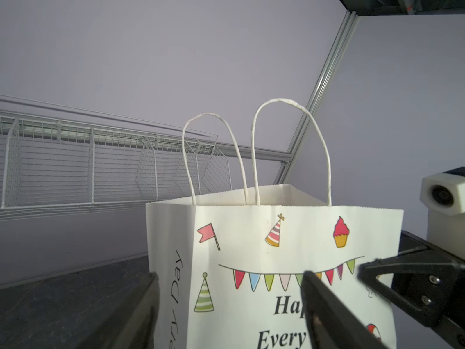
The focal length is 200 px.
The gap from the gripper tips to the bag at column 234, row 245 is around 0.048 m.
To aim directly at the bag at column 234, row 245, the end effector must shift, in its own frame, down.
